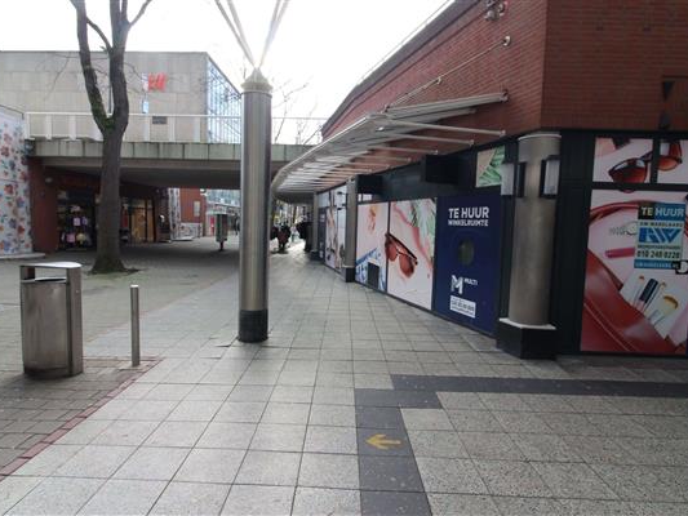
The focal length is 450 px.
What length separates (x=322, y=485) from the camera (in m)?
2.89

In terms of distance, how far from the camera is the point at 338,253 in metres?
14.5

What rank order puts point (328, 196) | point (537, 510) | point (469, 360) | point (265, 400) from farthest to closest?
point (328, 196), point (469, 360), point (265, 400), point (537, 510)

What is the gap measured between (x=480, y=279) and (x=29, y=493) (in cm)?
585

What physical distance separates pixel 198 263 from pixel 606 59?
15132 millimetres

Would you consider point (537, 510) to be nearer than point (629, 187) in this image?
Yes

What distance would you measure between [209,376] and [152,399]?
74 centimetres

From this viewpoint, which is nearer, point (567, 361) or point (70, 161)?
point (567, 361)

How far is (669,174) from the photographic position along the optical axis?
5.62m

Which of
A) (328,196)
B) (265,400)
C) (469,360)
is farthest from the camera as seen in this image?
(328,196)

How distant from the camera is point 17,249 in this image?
666 inches

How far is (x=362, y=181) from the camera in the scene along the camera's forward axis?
10645mm

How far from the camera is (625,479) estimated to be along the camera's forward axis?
3.08 metres

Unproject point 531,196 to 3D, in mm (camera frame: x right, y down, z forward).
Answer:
(2291, -753, 5573)

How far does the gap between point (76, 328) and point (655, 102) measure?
716cm

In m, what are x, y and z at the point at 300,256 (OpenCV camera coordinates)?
(-2.23, -0.10, 22.53)

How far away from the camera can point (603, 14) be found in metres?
5.45

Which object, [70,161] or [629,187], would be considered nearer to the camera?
[629,187]

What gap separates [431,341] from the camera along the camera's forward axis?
6.46m

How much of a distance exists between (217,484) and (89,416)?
5.40 ft

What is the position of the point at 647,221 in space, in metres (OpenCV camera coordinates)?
(3.74, -0.46, 5.66)

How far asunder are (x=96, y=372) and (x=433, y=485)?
12.5ft

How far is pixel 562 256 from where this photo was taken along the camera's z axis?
5.76 meters
